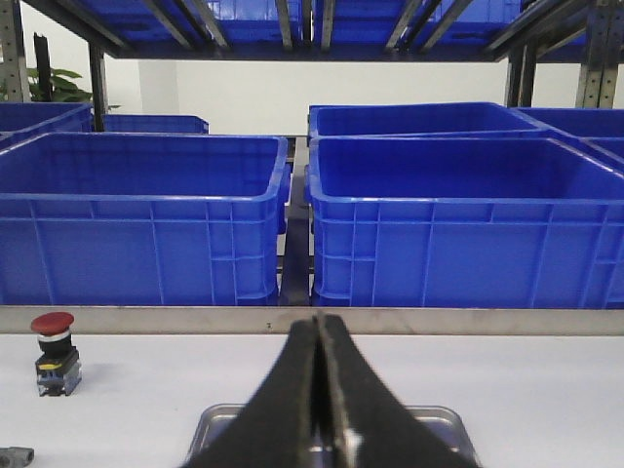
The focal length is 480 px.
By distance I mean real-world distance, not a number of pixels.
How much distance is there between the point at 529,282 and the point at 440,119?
62.3 cm

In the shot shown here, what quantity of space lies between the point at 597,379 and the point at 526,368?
70 millimetres

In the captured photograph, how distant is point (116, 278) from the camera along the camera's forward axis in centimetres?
59.8

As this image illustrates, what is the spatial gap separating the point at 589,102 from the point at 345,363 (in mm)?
1856

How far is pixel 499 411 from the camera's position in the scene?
46.2 centimetres

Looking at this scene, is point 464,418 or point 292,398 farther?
point 464,418

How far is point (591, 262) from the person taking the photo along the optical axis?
58.3 cm

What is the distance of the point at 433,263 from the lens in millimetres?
589

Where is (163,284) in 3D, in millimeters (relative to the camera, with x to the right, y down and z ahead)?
(-182, 76, 600)

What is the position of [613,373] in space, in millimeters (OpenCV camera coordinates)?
(330, 164, 525)

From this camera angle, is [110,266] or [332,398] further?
[110,266]

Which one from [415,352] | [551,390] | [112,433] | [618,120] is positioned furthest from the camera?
[618,120]

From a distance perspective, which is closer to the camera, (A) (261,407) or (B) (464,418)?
(A) (261,407)

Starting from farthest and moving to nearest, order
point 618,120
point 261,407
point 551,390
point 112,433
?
point 618,120 > point 551,390 > point 112,433 > point 261,407

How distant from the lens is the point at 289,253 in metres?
0.744

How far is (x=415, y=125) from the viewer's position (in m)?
1.136

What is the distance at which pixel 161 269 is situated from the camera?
23.27 inches

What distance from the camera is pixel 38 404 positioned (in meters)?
0.467

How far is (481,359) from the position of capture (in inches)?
21.80

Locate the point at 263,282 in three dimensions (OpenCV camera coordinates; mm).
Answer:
(-57, 75, 602)

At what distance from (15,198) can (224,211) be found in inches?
9.38

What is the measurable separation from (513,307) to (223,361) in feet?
1.197

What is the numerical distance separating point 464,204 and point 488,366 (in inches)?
7.21
